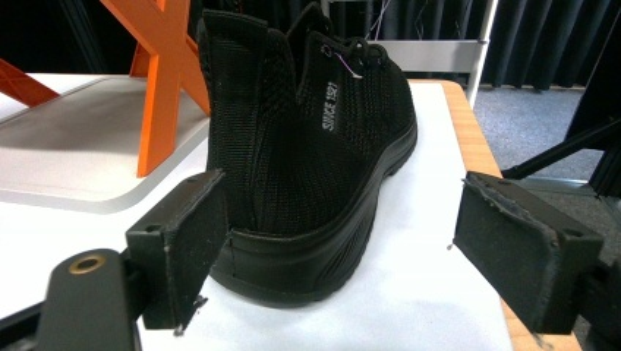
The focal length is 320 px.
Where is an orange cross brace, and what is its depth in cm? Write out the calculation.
Position in the image: (19, 87)
Edges: (16, 98), (29, 77)
Apparent size = √((29 − 16)² + (98 − 77)²) = 25 px
True size ≈ 2.8 cm
Depth = focal length × true size ÷ apparent size = 320 × 2.8 ÷ 25 = 35.8 cm
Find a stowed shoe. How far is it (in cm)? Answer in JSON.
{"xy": [314, 129], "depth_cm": 16.3}
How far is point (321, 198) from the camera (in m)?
0.146
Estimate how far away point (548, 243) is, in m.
0.065
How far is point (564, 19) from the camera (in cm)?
171.4
